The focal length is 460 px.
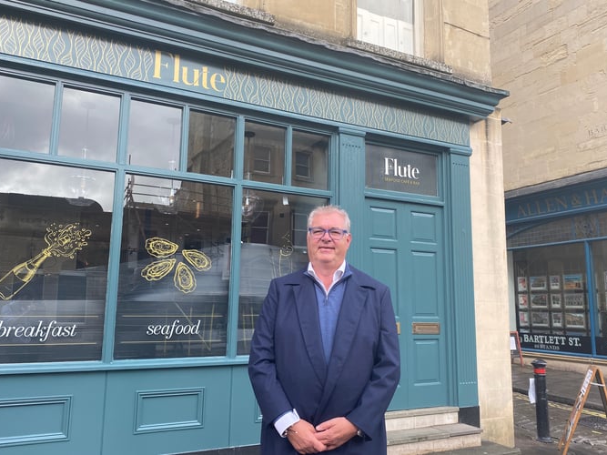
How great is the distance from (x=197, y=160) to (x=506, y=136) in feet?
39.6

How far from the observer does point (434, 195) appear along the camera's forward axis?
6363 millimetres

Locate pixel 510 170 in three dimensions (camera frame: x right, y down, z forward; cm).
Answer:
(629, -173, 1409)

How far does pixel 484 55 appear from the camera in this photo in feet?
22.2

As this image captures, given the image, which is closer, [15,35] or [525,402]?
[15,35]

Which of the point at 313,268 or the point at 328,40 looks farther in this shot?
the point at 328,40

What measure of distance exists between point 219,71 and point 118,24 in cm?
107

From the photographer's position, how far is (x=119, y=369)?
14.1 feet

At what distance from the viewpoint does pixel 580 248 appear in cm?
1207

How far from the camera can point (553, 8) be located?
12.8 meters

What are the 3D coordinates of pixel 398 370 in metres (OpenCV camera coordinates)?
(0.52, 0.79, 2.54)

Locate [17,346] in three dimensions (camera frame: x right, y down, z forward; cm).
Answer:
(-249, 104, 407)

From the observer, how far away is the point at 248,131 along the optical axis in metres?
5.27

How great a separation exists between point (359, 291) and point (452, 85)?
4448 mm

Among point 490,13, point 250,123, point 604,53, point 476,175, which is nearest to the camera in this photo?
point 250,123

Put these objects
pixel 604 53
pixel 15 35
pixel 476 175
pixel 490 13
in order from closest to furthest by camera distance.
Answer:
pixel 15 35 → pixel 476 175 → pixel 604 53 → pixel 490 13

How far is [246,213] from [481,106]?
367 cm

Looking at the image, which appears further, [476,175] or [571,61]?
[571,61]

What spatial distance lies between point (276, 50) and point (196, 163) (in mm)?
1555

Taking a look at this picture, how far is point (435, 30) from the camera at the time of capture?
256 inches

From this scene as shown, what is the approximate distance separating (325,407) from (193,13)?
4.08 meters

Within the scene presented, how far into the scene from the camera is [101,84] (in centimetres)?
459

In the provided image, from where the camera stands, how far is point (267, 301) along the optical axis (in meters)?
2.72
